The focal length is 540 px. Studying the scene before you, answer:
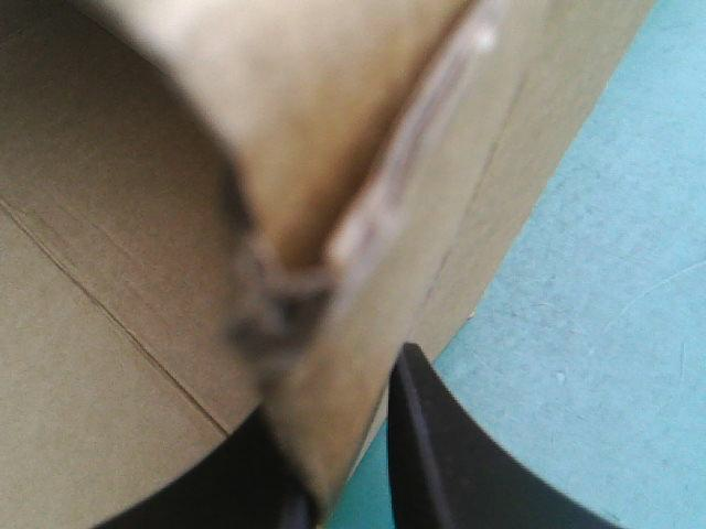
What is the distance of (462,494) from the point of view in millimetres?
67

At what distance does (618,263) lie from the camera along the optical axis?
22.4 cm

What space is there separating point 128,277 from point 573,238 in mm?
187

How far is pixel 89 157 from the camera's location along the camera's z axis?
256 mm

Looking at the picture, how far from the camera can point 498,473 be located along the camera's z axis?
72mm

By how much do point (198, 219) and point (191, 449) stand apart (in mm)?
94

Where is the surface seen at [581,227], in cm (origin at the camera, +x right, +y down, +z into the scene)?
(9.7, -0.5, 23.1)

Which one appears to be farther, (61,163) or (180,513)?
(61,163)

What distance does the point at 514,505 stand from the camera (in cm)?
6.4

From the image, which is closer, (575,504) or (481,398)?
(575,504)

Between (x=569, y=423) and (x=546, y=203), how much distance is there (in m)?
0.091

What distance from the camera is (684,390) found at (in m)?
0.203

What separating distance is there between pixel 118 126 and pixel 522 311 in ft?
0.664

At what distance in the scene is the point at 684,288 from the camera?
0.218 meters

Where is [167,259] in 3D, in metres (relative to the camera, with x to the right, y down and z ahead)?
(-0.078, 0.009, 0.232)

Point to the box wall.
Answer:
(364, 166)

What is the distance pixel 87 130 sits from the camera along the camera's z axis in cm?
26.2

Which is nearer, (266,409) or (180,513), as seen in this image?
(180,513)
